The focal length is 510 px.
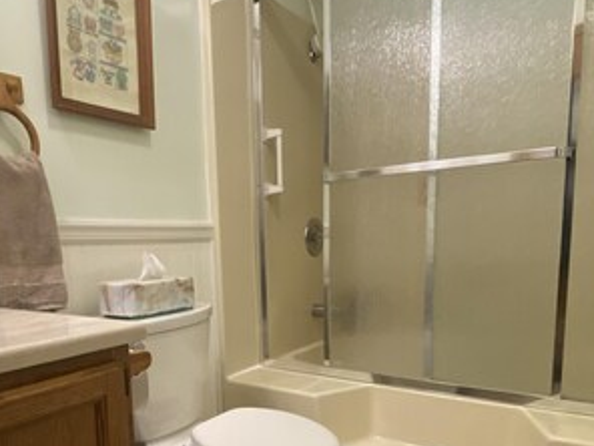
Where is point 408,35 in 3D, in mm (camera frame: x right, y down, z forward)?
(365, -618, 2001)

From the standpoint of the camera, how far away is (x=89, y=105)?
135cm

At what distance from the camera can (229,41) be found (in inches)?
75.0

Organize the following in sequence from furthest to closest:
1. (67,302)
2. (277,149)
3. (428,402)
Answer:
1. (277,149)
2. (428,402)
3. (67,302)

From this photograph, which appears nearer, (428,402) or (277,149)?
(428,402)

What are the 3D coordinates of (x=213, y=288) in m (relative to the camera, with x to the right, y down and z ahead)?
(-0.30, 0.24, 1.78)

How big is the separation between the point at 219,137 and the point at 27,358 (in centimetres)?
129

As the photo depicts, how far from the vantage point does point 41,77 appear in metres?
1.27

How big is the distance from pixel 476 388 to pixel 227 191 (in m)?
1.06

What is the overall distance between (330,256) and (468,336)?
60 cm

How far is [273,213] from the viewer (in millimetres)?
2076

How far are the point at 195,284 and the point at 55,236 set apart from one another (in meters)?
0.60

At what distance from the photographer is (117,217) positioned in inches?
56.0

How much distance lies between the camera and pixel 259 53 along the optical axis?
6.66 feet

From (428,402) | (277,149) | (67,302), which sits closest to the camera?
(67,302)

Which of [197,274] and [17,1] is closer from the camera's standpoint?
[17,1]

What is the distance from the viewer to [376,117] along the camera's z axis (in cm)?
205

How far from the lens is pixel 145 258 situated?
4.61 feet

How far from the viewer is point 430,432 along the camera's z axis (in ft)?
5.41

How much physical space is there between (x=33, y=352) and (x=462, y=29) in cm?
173

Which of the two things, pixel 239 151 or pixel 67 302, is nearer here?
pixel 67 302

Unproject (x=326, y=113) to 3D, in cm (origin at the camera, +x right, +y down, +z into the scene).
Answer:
(9, -39, 212)

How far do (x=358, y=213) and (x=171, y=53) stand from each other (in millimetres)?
878
